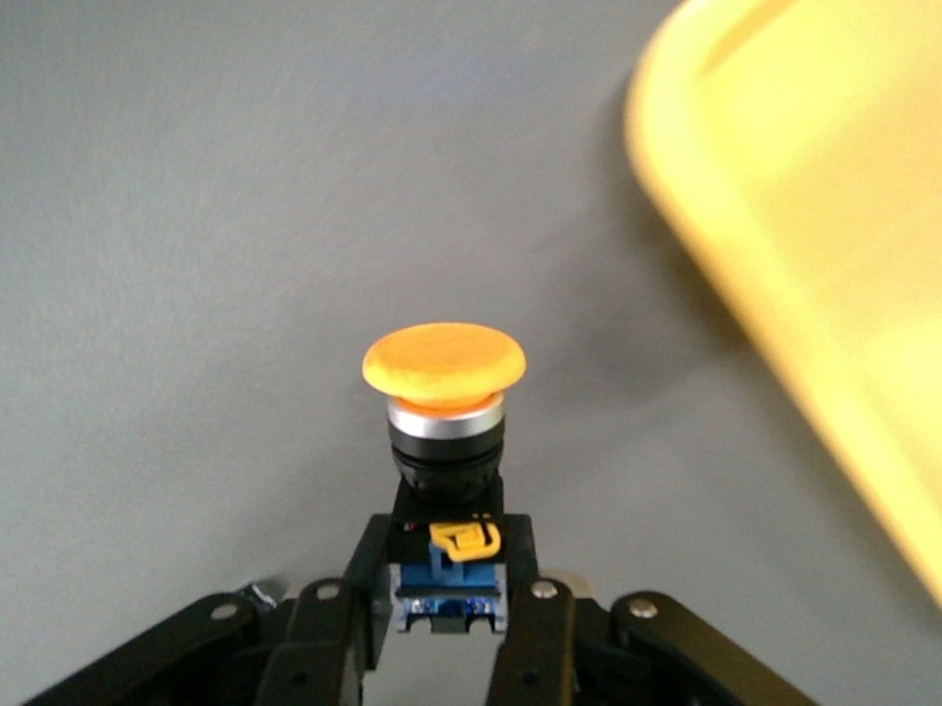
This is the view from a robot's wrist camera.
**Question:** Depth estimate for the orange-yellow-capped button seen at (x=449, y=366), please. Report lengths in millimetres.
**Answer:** I'd say 133 millimetres.

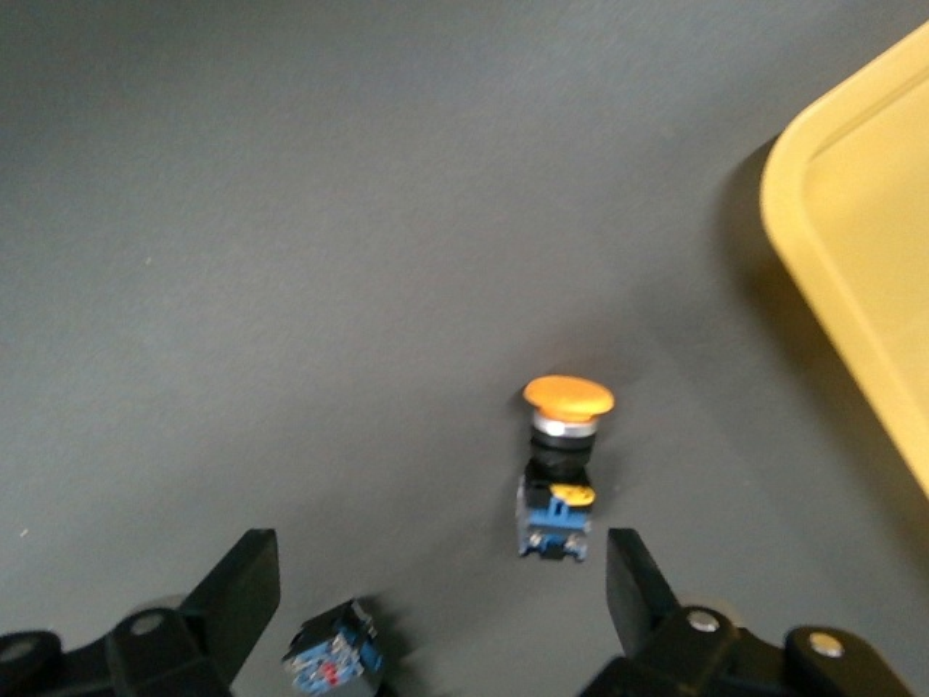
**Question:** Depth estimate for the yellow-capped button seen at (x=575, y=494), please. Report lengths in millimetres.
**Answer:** I'd say 244 millimetres.

